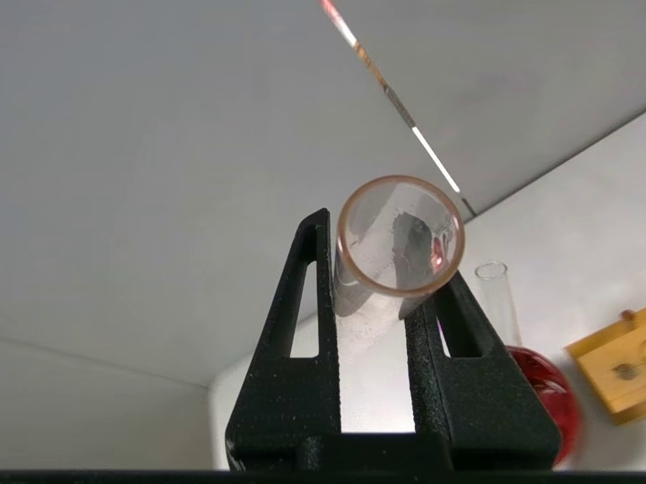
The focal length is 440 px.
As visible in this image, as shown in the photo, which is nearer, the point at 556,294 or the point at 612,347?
the point at 612,347

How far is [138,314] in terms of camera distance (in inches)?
16.96

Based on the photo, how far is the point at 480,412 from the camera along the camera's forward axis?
0.07m

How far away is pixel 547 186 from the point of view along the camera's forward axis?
414 mm

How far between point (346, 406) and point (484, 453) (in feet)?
1.32

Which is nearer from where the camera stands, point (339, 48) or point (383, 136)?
point (339, 48)

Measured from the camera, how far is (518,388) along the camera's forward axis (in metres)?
0.07

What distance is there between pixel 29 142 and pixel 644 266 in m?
0.46

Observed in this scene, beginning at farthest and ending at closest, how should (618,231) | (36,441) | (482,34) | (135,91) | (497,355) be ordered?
(36,441) > (618,231) > (482,34) > (135,91) > (497,355)

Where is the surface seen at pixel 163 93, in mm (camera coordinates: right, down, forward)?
(-100, -94, 271)

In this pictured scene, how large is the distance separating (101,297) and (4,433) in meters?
0.31

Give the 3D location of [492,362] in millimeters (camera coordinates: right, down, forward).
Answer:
(31, 22, 79)

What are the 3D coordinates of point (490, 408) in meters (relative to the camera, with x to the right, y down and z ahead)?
(0.028, 0.027, 0.071)

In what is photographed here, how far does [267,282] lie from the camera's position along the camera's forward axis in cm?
44.5

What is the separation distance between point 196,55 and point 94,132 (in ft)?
0.28

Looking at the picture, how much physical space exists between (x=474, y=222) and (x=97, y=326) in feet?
1.29

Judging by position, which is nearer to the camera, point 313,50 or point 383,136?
point 313,50

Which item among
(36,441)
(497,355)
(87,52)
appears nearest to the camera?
(497,355)

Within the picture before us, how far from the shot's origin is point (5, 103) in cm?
25.3

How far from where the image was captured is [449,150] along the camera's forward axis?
14.50 inches

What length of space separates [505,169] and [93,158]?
34.5cm

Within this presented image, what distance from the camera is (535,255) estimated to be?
39.4 centimetres

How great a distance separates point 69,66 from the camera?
0.809 feet
